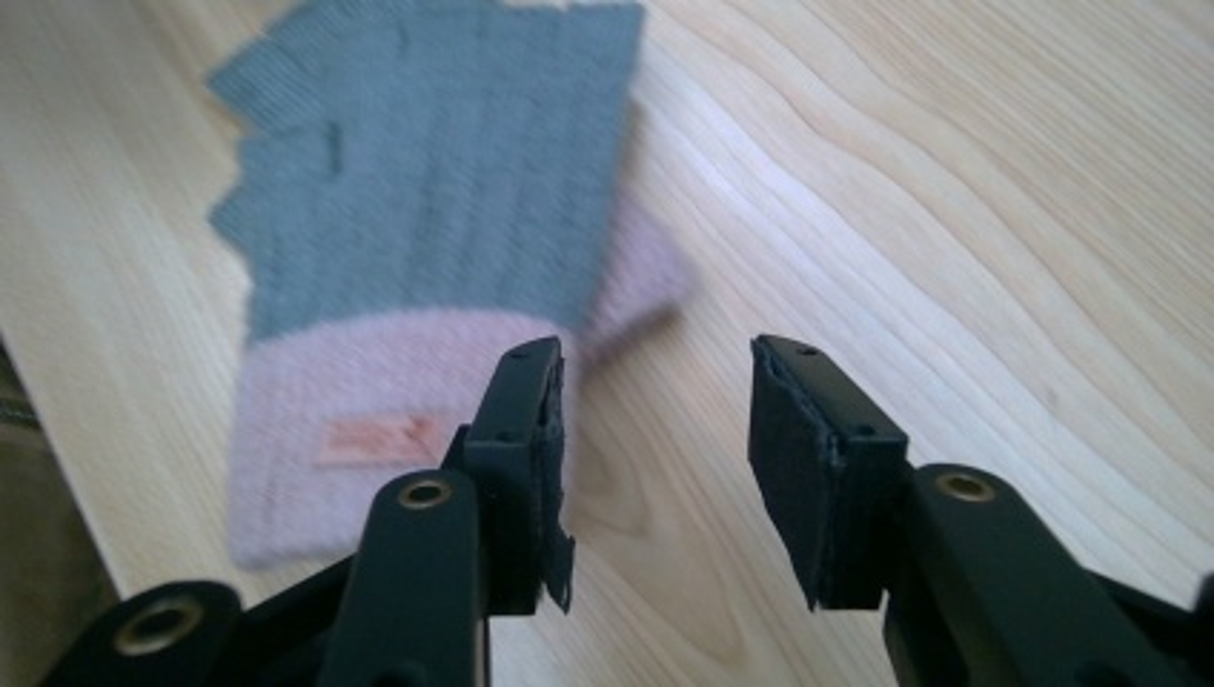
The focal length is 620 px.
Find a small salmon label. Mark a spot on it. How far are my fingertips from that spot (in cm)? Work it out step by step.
Where the fingertips would meet: pixel (655, 379), depth ≈ 11.2 cm
Small salmon label: pixel (373, 439), depth ≈ 13.3 cm
Ahead = object depth − fingertip depth = 13.3 − 11.2 = 2.1 cm
Right of the fingertips ≈ -5.9 cm
Down from the fingertips ≈ 1.4 cm
Straight-line distance = √(ahead² + right² + down²) = √(2.1² + (-5.9)² + 1.4²) = 6.4 cm
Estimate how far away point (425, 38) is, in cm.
18.3
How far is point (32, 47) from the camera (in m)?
0.211
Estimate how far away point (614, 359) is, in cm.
16.7
